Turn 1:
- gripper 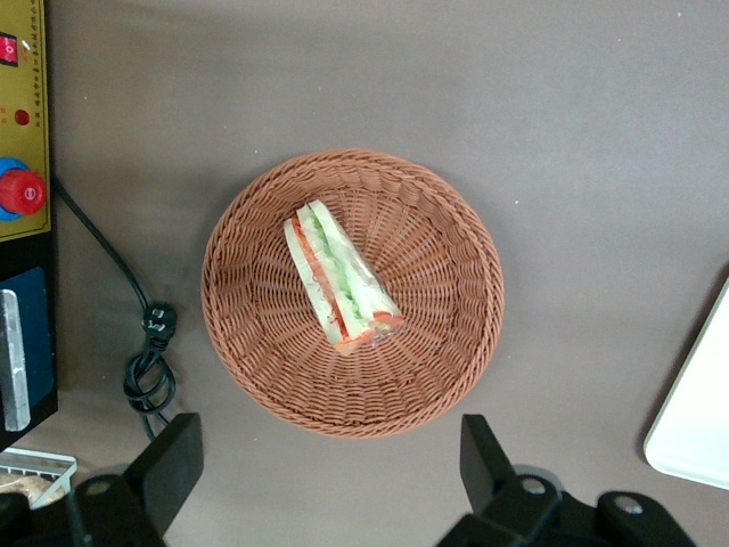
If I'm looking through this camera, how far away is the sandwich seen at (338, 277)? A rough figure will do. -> 37 centimeters.
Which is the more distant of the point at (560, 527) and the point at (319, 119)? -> The point at (319, 119).
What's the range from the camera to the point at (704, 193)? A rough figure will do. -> 42 centimeters.
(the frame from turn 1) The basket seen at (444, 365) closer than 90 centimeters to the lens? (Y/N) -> Y.
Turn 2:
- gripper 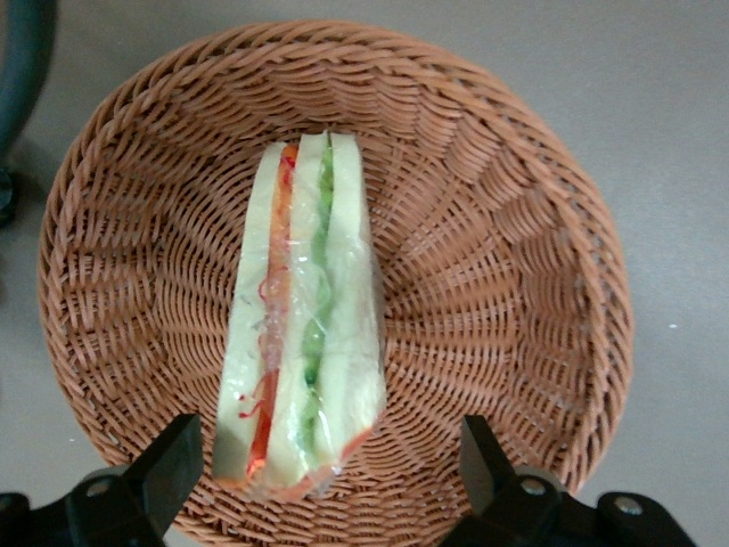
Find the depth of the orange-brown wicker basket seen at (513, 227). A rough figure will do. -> 21 centimeters.
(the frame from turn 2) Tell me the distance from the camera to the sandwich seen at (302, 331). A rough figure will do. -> 16 centimeters.
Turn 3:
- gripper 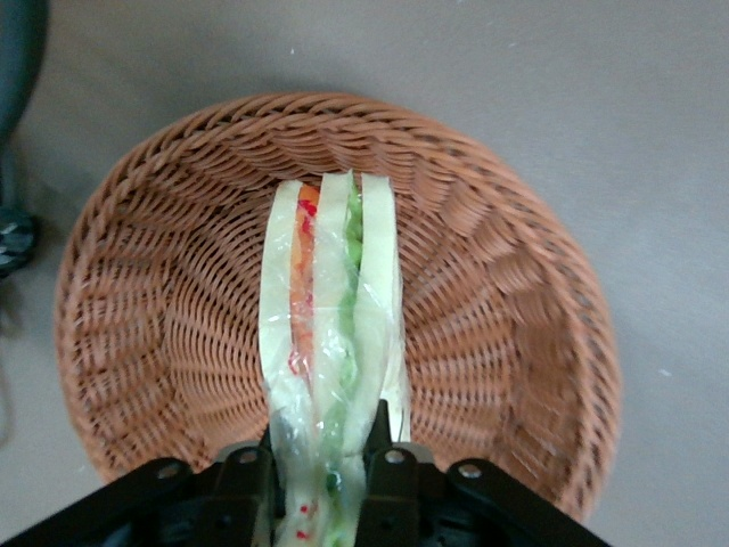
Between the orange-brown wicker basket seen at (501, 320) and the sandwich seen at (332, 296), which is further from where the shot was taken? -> The orange-brown wicker basket.
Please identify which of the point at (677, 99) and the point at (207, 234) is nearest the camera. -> The point at (677, 99).
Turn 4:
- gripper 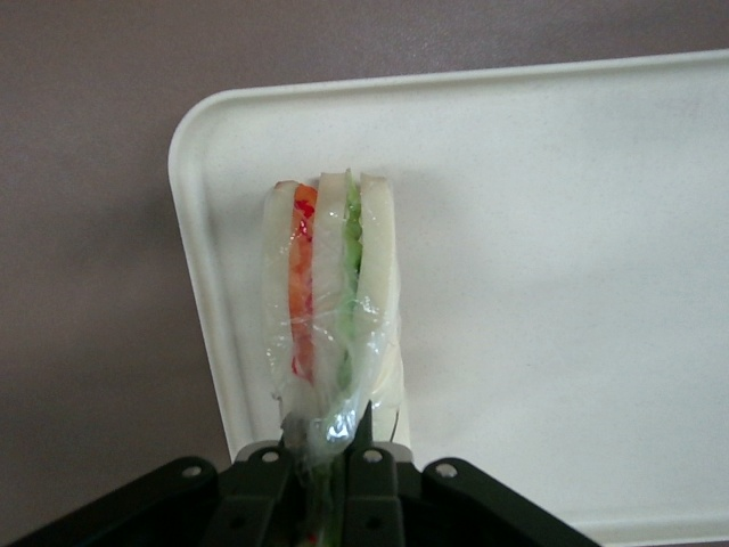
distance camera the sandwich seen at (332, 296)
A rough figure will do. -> 14 centimeters.
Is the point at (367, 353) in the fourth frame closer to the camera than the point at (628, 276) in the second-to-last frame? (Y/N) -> Y.
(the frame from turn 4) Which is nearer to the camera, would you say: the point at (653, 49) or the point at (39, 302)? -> The point at (653, 49).
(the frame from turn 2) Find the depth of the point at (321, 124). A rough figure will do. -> 22 centimeters.
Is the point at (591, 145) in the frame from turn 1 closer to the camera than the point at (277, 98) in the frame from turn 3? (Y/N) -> N.
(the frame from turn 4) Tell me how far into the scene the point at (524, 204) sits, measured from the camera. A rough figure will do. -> 21 centimeters.
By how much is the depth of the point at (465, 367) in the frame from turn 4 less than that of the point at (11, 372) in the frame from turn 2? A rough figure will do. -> 9 centimeters.
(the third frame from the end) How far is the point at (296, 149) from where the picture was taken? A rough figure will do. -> 20 centimeters.
